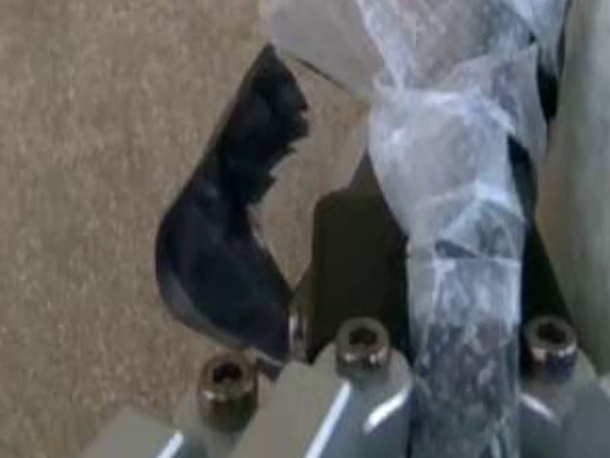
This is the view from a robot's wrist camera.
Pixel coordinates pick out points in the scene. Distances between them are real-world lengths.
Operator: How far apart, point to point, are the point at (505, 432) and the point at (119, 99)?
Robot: About 37.5 centimeters.
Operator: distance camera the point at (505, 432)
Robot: Around 9.3 centimeters.
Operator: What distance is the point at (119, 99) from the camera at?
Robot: Somewhere near 42.9 centimeters.
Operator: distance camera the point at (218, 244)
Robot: Roughly 13.6 centimeters from the viewpoint.
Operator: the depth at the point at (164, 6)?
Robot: It's 44.7 centimeters away.
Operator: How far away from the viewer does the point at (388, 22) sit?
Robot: I'd say 11.2 centimeters.
